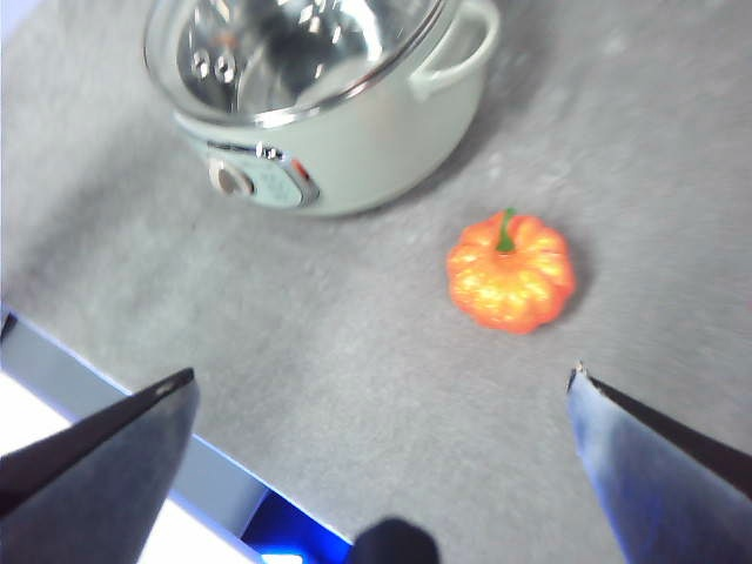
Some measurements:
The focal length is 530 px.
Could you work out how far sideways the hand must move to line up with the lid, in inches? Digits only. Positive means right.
-4.3
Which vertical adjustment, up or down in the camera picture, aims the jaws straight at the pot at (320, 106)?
up
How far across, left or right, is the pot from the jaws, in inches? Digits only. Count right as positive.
-1.5
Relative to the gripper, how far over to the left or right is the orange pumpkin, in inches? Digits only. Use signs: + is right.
3.2
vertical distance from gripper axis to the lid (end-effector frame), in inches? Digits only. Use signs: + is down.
-3.2
